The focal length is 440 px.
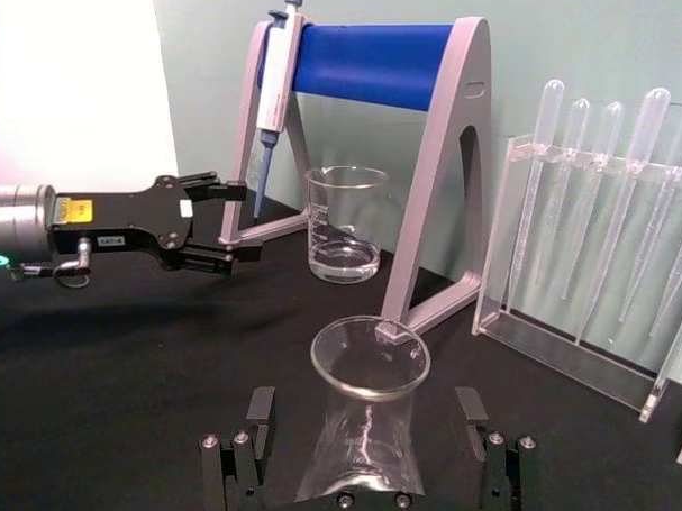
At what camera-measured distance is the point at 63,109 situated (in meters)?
0.875

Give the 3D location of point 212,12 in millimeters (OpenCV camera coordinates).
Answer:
(-218, -413, 753)

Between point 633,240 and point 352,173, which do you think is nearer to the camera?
point 633,240

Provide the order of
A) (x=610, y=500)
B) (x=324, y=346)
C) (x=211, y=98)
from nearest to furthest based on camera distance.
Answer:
(x=324, y=346) < (x=610, y=500) < (x=211, y=98)

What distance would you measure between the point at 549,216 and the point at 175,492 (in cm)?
37.0

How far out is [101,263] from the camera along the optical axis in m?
0.542

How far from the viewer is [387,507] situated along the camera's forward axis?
0.100 meters

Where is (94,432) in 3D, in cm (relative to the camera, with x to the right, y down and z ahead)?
(-17.3, 12.5, 30.8)

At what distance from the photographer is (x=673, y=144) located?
0.292m

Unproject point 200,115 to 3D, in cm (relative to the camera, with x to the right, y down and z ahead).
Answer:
(-28.3, -28.3, 89.3)

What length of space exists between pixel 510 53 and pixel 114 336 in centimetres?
44.9

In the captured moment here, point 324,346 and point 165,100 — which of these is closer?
point 324,346

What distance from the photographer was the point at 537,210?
1.334ft

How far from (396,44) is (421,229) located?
0.534ft

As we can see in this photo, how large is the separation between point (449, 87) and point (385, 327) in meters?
0.232

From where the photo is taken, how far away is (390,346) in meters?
0.182

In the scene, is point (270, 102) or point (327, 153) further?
point (327, 153)

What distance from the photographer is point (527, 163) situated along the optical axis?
36.2 centimetres

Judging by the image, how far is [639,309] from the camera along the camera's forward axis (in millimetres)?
378

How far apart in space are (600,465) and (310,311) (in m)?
0.275

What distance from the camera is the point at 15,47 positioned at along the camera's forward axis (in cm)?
79.7

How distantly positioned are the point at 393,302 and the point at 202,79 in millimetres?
668

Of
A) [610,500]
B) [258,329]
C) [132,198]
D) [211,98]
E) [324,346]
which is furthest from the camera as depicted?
[211,98]
